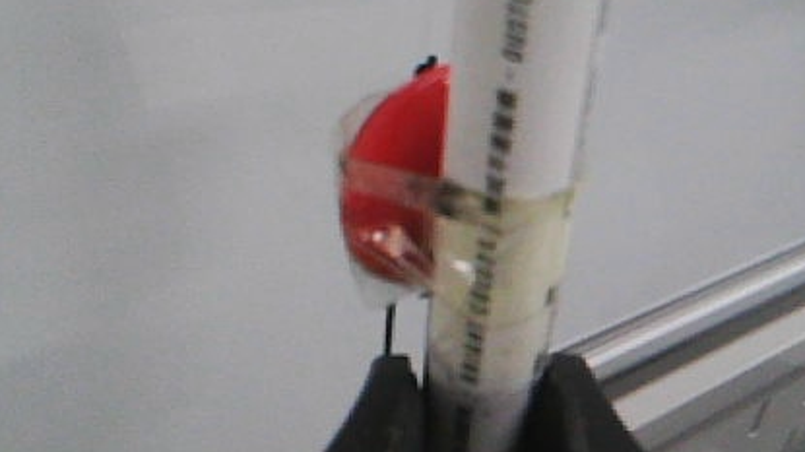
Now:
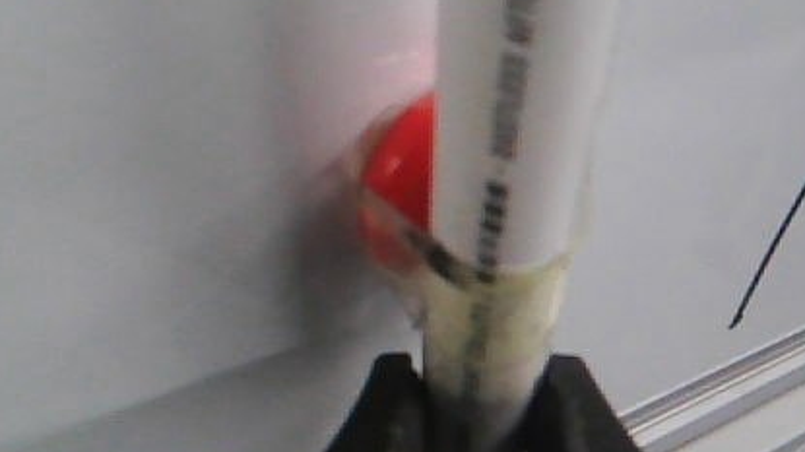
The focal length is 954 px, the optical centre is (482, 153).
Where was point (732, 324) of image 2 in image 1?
hidden
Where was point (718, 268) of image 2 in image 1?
[342, 336]
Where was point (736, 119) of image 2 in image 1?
[289, 213]
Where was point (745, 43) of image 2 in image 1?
[265, 157]
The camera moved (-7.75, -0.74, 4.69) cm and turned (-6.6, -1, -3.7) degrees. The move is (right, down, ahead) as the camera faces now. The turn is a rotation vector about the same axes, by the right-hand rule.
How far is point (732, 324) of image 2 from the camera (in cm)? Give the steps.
In image 1: hidden, so can't triangulate
Depth: about 20.8 cm
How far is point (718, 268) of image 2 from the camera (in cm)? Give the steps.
In image 1: (342, 336)
Lens distortion: small
Corrected for the turn = (342, 336) rotated by (6.6, 1, 3.7) degrees = (353, 215)
Parallax in x = 353 - 718 = -365 px
Pixels from centre = 353 - 482 = -129 px
Depth = (focal length * move right - pixels from centre * move ahead) / parallax = (954 * (-7.75) - (-129) * 4.69) / (-365) = (-7393.5 - (-605.01)) / (-365) = -6788.49 / (-365) = 18.6 cm
